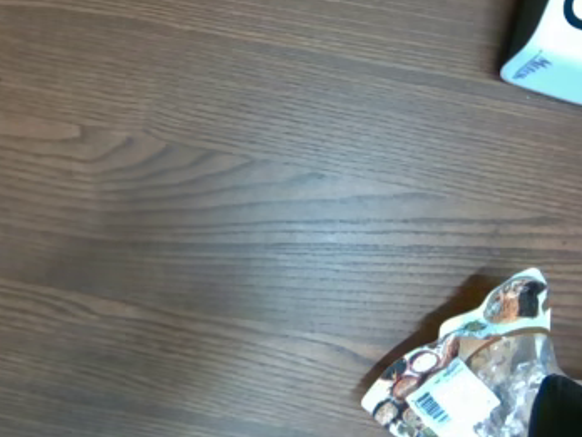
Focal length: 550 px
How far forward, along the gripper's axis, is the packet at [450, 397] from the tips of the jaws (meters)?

About 0.210m

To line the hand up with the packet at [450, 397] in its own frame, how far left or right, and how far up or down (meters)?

0.149m right / 0.206m down

